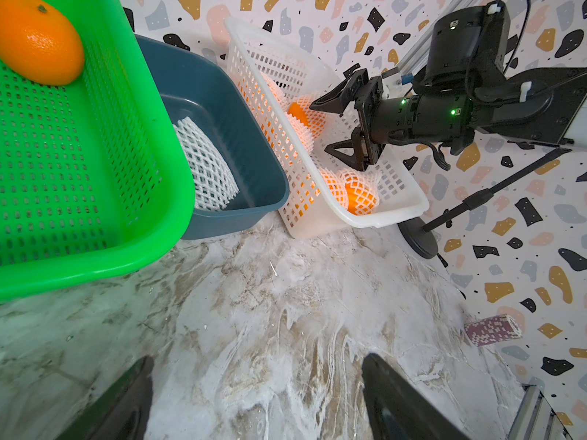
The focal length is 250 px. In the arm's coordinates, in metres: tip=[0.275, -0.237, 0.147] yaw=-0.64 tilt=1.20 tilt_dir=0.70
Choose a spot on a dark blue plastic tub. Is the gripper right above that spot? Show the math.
Dark blue plastic tub: at (198, 92)
Where the gripper would land: (168, 402)
Offset right in the image ≈ -0.042 m (as if seen from straight overhead; perspective puts the point's pixel right of the landing spot)
Offset up in the image ≈ 0.351 m
Image right, in the arm's axes = (cos(yaw), sin(yaw)) = (cos(-0.64), sin(-0.64)) = (0.802, -0.597)
Image up, in the arm's axes = (-sin(yaw), cos(yaw)) = (0.597, 0.802)
Move = offset right · image right + offset up · image up = -0.042 · (0.802, -0.597) + 0.351 · (0.597, 0.802) = (0.176, 0.307) m
Target = tip + move = (0.275, -0.237) + (0.176, 0.307) = (0.451, 0.070) m
Distance to move = √(0.176² + 0.307²) = 0.354 m
Lined up (within 0.02 m)? 0.354 ≥ 0.02, so no
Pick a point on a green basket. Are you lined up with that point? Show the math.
Green basket: at (51, 190)
Where the gripper would land: (168, 402)
Offset right in the image ≈ -0.133 m
Offset up in the image ≈ 0.139 m
Image right, in the arm's axes = (cos(yaw), sin(yaw)) = (cos(-0.64), sin(-0.64)) = (0.802, -0.597)
Image up, in the arm's axes = (-sin(yaw), cos(yaw)) = (0.597, 0.802)
Move = offset right · image right + offset up · image up = -0.133 · (0.802, -0.597) + 0.139 · (0.597, 0.802) = (-0.024, 0.191) m
Target = tip + move = (0.275, -0.237) + (-0.024, 0.191) = (0.251, -0.046) m
Distance to move = √((-0.024)² + 0.191²) = 0.193 m
Lined up (within 0.02 m)? 0.193 ≥ 0.02, so no
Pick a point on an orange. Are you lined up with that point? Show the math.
Orange: at (32, 37)
Where the gripper would land: (168, 402)
Offset right in the image ≈ -0.192 m
Offset up in the image ≈ 0.249 m
Image right, in the arm's axes = (cos(yaw), sin(yaw)) = (cos(-0.64), sin(-0.64)) = (0.802, -0.597)
Image up, in the arm's axes = (-sin(yaw), cos(yaw)) = (0.597, 0.802)
Move = offset right · image right + offset up · image up = -0.192 · (0.802, -0.597) + 0.249 · (0.597, 0.802) = (-0.005, 0.314) m
Target = tip + move = (0.275, -0.237) + (-0.005, 0.314) = (0.270, 0.077) m
Distance to move = √((-0.005)² + 0.314²) = 0.314 m
Lined up (within 0.02 m)? 0.314 ≥ 0.02, so no
